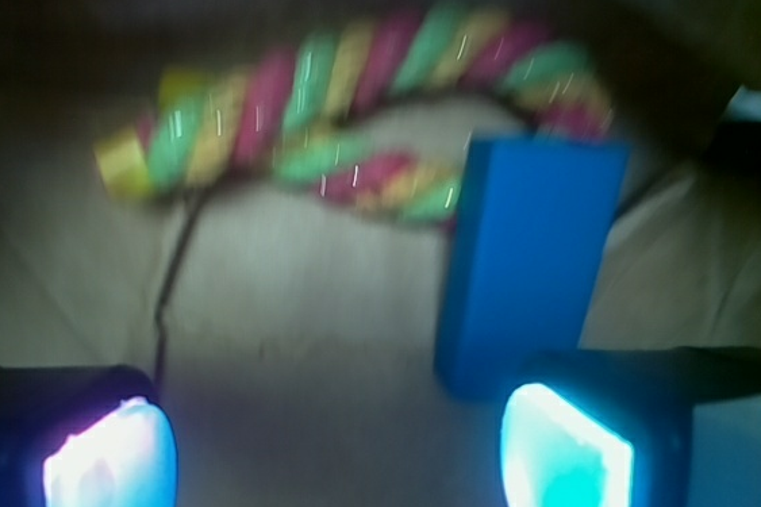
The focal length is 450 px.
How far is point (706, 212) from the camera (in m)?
0.116
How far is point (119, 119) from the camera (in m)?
0.114
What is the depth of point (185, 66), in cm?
11.4
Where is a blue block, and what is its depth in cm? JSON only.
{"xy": [537, 204], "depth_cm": 8.8}
